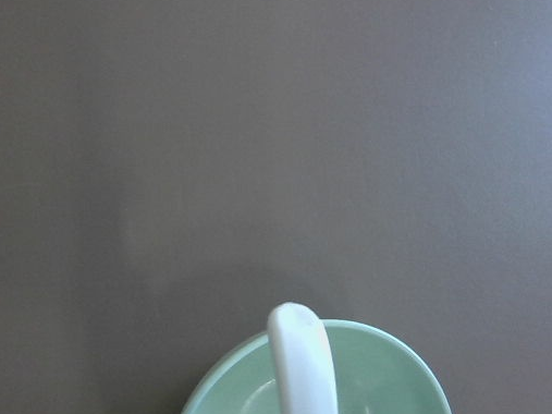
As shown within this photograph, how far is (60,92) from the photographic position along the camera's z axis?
0.241 meters

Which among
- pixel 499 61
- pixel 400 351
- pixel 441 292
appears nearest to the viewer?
pixel 400 351

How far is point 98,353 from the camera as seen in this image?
240mm

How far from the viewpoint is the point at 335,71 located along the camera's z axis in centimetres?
28.3

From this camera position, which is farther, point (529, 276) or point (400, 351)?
point (529, 276)

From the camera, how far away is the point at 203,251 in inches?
10.10

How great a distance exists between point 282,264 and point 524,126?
180 mm

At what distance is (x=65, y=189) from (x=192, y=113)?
0.071 meters

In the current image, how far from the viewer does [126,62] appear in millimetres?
250

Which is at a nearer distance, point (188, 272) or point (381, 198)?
point (188, 272)

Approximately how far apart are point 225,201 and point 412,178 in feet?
0.362

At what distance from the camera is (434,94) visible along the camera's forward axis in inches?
11.86

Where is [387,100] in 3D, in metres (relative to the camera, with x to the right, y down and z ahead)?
(0.064, -0.061, 0.291)

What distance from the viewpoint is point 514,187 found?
31.4 cm

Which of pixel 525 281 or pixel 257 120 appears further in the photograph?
pixel 525 281

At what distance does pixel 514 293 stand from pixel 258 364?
0.559 feet

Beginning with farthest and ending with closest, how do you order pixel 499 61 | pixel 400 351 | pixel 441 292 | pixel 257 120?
pixel 499 61 > pixel 441 292 > pixel 257 120 > pixel 400 351

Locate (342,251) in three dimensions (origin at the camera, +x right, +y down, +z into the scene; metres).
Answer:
(0.037, 0.024, 0.279)

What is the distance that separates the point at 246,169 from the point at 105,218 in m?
0.075

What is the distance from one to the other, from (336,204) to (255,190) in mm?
47

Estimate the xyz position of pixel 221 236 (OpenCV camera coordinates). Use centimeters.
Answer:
(-2.8, 1.5, 26.0)

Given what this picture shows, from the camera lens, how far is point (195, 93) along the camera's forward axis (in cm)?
26.0

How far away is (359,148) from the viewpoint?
0.285 m
